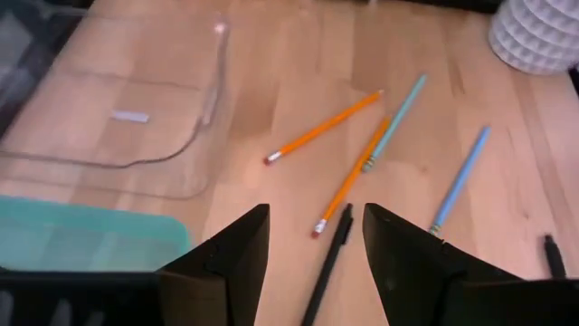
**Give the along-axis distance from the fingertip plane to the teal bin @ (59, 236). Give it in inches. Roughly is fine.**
Approx. 5 inches

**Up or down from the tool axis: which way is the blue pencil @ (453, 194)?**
Down

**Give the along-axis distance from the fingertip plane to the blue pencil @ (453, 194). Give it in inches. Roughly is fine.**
Approx. 8 inches

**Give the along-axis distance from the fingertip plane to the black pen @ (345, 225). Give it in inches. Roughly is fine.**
Approx. 6 inches

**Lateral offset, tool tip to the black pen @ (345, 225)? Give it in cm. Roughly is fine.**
Right 4 centimetres

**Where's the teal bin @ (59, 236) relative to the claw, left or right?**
Left

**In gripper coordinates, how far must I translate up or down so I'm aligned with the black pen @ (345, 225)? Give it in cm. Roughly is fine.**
Down 10 centimetres

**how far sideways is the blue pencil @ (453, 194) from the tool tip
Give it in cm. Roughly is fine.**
Right 17 centimetres

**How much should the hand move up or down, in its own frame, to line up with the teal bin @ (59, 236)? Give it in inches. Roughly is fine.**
Down 4 inches

